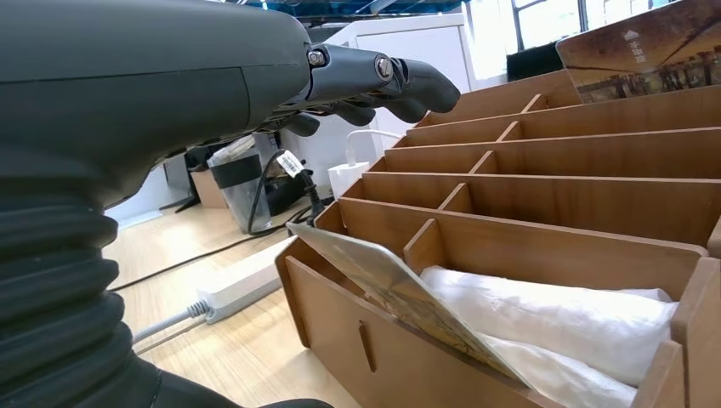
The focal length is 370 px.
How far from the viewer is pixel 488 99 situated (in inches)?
8.87
